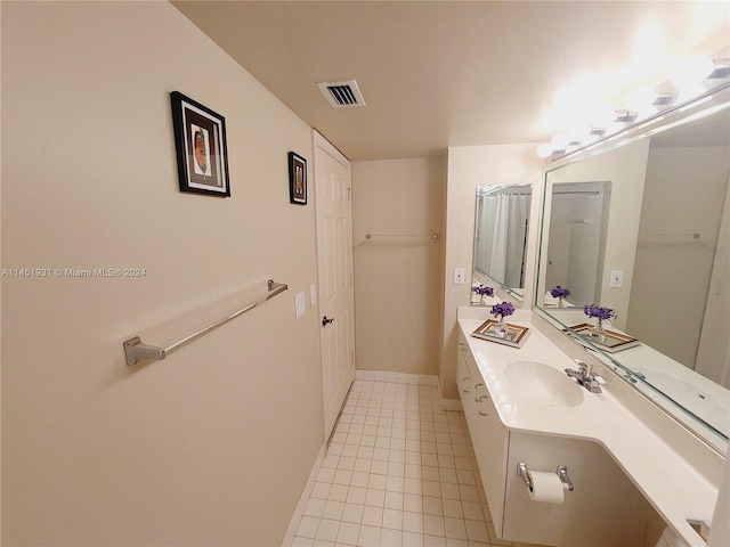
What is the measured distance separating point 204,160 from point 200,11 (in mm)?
371

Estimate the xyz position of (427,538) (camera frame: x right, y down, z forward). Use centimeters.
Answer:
(32, 138, 148)

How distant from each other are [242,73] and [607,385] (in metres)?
2.02

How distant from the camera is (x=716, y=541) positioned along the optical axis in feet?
1.58

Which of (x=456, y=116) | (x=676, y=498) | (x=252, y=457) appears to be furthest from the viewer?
(x=456, y=116)

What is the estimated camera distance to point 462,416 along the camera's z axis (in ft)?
7.93

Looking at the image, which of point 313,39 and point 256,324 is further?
point 256,324

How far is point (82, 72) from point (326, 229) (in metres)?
1.46

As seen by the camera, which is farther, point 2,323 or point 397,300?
point 397,300

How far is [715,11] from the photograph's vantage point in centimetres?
75

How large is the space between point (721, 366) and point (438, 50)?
1302 mm

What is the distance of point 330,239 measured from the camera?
207cm

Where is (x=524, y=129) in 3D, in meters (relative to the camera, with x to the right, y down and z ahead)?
(0.95, -0.87, 1.71)

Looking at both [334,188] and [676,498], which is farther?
[334,188]

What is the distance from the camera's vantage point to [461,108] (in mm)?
1396

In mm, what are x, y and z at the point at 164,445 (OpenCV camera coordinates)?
(-516, 443, 733)

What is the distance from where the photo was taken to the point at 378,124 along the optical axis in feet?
5.29

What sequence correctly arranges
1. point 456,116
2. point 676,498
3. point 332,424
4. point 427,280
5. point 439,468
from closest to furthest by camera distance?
point 676,498 < point 456,116 < point 439,468 < point 332,424 < point 427,280

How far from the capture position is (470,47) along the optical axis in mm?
897

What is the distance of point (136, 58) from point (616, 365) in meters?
1.99

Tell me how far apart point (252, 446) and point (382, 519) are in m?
0.97

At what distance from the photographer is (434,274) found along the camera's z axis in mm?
2621

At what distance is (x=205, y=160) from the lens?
857mm
